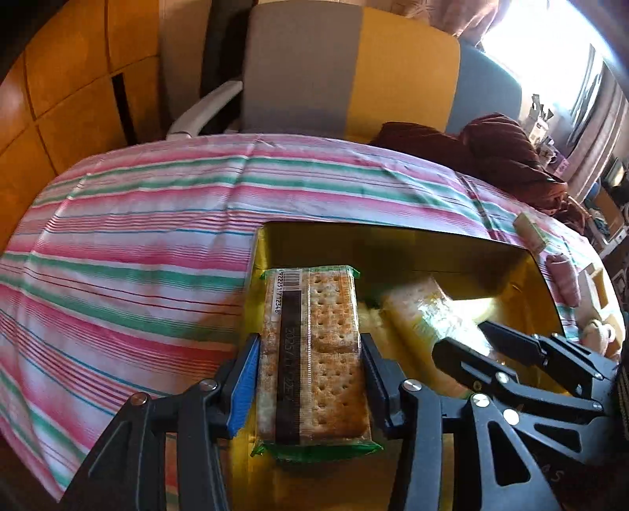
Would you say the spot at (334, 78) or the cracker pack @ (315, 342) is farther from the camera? the spot at (334, 78)
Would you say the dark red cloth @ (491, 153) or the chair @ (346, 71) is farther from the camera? the chair
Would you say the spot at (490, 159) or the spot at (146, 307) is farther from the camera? the spot at (490, 159)
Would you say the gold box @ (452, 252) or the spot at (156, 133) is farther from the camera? the spot at (156, 133)
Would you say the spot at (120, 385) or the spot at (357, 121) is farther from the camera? the spot at (357, 121)
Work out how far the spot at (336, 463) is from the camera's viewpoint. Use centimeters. 11.9 cm
